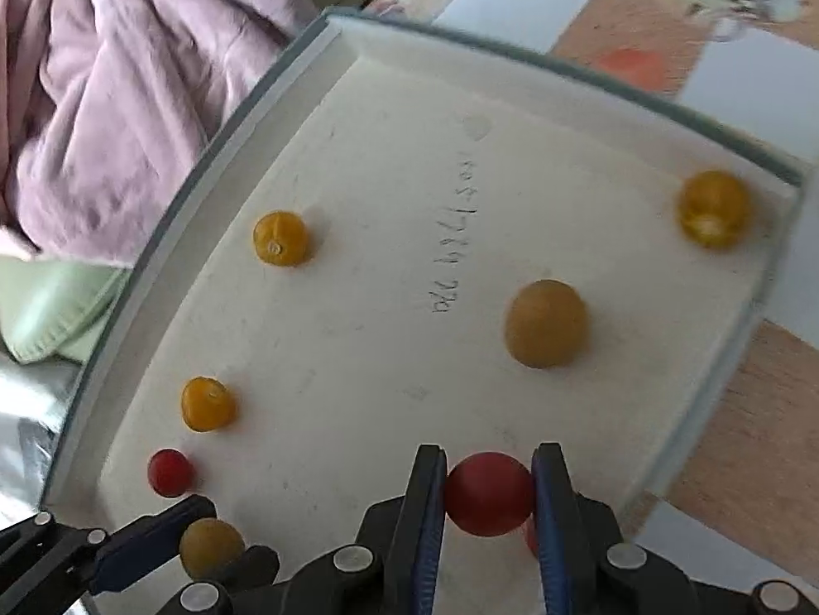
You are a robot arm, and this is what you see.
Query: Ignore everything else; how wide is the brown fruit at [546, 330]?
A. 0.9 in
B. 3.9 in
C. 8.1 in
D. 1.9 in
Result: A.
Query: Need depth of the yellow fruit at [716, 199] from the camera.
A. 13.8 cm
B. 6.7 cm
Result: A.
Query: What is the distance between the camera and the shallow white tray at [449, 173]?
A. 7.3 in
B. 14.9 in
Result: A.
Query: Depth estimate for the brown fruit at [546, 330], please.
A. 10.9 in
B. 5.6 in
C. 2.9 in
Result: B.
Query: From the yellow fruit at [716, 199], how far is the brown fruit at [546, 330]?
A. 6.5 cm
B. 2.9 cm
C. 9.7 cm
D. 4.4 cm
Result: A.
